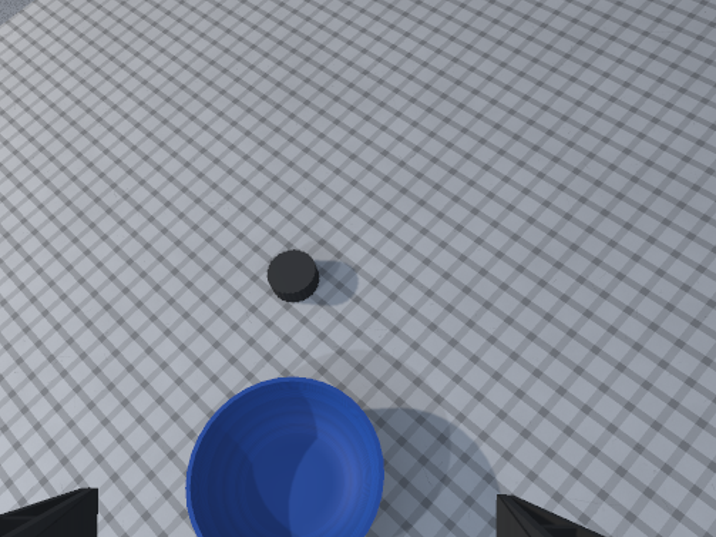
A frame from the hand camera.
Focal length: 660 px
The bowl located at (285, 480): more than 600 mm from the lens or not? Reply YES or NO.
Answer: NO.
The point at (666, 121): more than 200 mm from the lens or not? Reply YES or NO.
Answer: YES.
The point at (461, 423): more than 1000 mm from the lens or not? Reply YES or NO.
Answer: NO.
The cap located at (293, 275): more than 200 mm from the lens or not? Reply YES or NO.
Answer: YES.
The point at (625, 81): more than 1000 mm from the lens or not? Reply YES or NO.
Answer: NO.
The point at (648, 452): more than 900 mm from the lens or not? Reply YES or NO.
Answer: NO.
